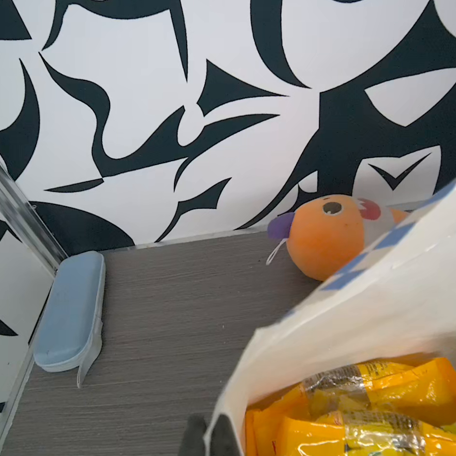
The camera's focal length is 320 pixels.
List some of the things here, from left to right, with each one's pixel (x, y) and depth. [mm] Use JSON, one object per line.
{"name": "light blue case", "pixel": [68, 334], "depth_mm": 428}
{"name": "orange plush toy", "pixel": [323, 234], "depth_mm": 367}

